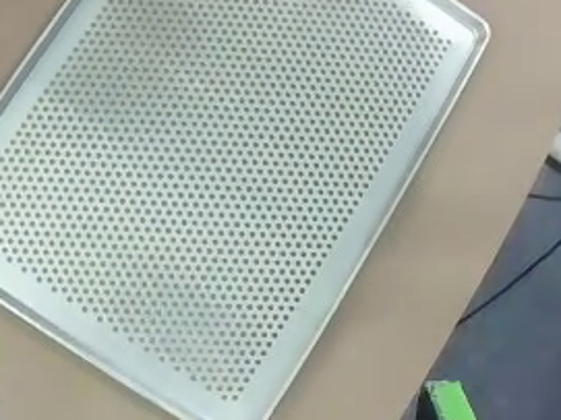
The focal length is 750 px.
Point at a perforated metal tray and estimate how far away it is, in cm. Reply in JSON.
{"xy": [203, 135], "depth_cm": 58.5}
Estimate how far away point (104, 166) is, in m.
0.578
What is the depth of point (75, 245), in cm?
56.9
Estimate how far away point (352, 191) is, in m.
0.587
